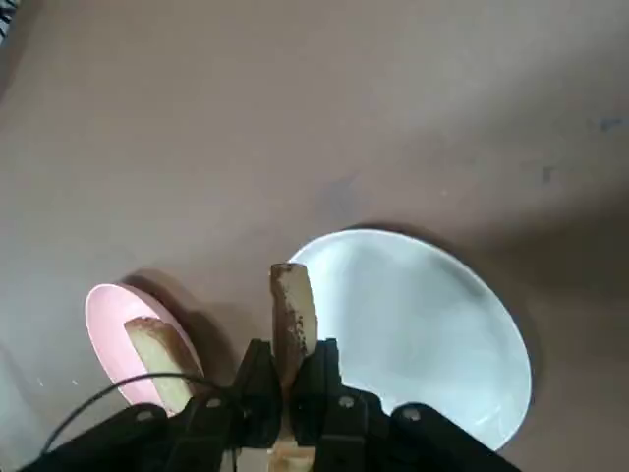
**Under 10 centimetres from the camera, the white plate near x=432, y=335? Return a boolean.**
False

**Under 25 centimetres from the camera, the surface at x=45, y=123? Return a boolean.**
False

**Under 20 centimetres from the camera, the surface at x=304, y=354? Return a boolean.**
True

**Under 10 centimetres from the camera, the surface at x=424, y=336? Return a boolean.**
False

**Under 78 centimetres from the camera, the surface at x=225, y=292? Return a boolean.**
True

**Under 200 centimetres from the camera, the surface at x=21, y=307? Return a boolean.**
True

